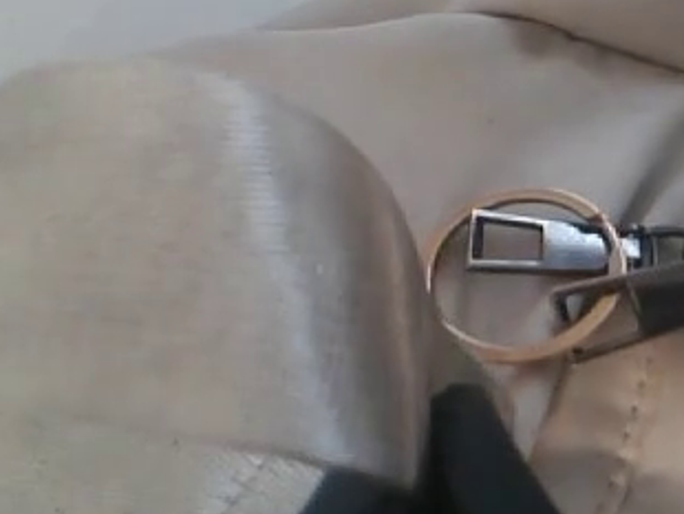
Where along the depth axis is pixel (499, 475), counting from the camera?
Approx. 9.5 centimeters
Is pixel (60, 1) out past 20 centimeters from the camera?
Yes
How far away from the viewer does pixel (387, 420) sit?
Approx. 10.6 centimeters
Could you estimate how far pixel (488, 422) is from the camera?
Approx. 10.6 centimeters
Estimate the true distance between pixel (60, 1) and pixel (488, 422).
Approx. 29.9 centimeters
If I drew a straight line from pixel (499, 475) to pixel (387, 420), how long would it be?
Approx. 1.5 centimeters
